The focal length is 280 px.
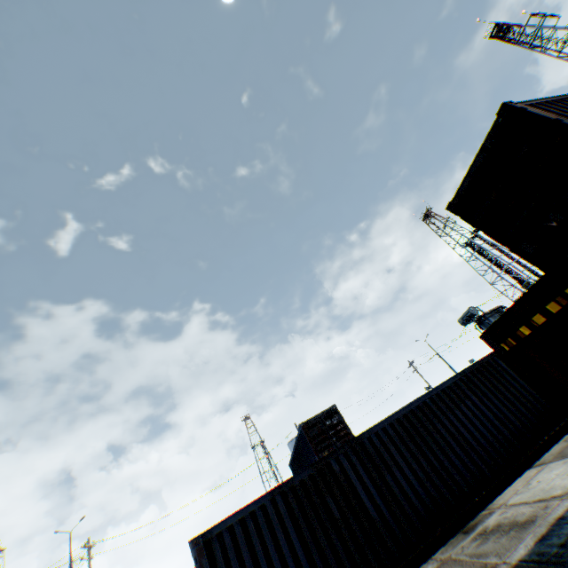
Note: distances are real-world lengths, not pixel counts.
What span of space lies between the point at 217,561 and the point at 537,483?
795cm

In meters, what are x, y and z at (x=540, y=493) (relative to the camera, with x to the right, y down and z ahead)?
(5.69, 4.65, 6.29)

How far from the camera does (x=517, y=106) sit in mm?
5891

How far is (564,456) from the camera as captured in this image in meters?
7.38

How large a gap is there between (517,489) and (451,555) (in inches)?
104

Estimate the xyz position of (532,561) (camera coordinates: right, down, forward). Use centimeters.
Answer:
(383, 428, 438)

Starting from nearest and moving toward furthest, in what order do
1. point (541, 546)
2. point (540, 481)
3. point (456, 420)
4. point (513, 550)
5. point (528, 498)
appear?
1. point (541, 546)
2. point (513, 550)
3. point (528, 498)
4. point (540, 481)
5. point (456, 420)

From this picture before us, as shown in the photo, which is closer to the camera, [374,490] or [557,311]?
[557,311]

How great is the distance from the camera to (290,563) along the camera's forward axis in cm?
679

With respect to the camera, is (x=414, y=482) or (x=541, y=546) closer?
(x=541, y=546)

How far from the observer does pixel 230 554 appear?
6.85 metres

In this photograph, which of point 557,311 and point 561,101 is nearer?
point 557,311

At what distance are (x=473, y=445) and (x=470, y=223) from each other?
6.72 meters

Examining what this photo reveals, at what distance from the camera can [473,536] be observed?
21.2 ft

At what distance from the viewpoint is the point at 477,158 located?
6.84 m

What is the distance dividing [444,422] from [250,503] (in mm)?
6367

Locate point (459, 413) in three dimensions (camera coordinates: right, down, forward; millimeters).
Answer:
(5762, 4245, 9336)

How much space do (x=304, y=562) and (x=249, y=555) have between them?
4.37ft

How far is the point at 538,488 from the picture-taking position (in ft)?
21.7

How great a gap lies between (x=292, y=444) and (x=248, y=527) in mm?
49644

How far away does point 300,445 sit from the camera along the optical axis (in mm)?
19250

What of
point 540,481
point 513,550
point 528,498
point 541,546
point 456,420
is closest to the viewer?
point 541,546

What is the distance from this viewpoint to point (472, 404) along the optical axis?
958 cm
